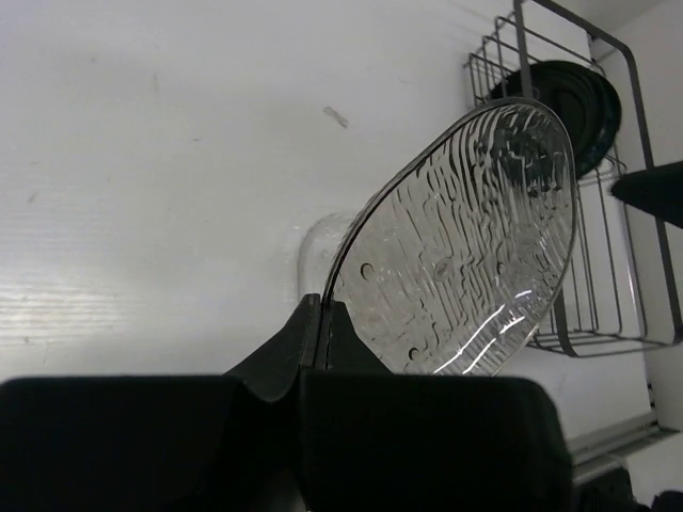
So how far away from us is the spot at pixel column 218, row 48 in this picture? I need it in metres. It's about 0.380 m away.
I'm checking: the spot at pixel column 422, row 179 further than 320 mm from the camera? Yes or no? no
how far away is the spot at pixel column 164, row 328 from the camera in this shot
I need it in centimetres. The spot at pixel column 164, row 328 sits about 31.8 cm away.
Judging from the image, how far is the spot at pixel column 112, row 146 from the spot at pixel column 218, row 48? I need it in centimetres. Estimated: 13.7 cm.
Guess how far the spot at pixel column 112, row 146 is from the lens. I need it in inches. Around 12.6 in.
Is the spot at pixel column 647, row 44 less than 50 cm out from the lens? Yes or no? no
